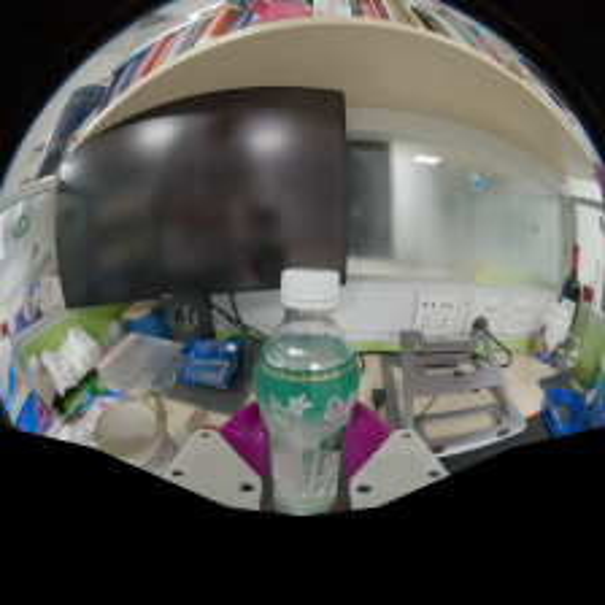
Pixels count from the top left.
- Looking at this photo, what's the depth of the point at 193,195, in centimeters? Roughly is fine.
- 29 centimeters.
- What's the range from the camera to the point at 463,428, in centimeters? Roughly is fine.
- 23 centimeters.
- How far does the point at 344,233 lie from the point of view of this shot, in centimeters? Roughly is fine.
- 34 centimeters.
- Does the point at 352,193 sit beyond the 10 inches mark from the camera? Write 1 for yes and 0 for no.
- 1
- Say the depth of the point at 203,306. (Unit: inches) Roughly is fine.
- 16 inches.
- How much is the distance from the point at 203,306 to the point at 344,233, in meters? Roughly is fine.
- 0.28 meters.
